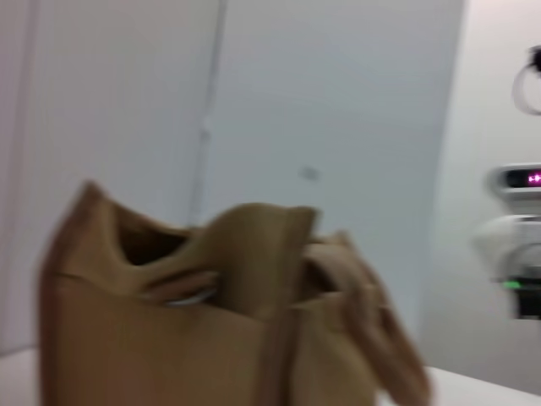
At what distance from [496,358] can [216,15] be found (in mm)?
1414

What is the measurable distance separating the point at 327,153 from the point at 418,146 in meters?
0.14

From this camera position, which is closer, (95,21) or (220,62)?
(95,21)

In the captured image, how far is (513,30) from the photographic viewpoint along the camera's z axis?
169.2 centimetres

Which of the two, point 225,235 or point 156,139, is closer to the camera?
point 225,235

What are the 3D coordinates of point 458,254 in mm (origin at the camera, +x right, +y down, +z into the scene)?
(639, 161, 1713)

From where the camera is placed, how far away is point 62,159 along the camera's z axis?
1.981 ft

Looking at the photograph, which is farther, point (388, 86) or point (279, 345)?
point (388, 86)

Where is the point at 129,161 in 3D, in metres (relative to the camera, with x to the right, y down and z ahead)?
(-0.189, -0.062, 0.720)

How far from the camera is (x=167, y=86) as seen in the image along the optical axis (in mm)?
770

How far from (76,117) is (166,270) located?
0.43m

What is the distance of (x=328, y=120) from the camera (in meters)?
0.83

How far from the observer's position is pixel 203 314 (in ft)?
0.78

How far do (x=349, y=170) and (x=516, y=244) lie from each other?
1.258 ft

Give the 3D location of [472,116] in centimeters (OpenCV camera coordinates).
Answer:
(69.0, -29.7, 173.1)

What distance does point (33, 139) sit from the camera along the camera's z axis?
1.835 feet

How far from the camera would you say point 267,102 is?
86.4 centimetres

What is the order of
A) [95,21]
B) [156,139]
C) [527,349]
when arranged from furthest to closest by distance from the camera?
[527,349], [156,139], [95,21]

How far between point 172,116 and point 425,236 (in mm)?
431

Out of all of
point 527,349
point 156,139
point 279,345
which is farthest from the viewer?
point 527,349

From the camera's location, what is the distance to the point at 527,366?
1650mm

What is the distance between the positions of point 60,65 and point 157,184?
0.26 metres

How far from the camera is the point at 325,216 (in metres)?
0.84
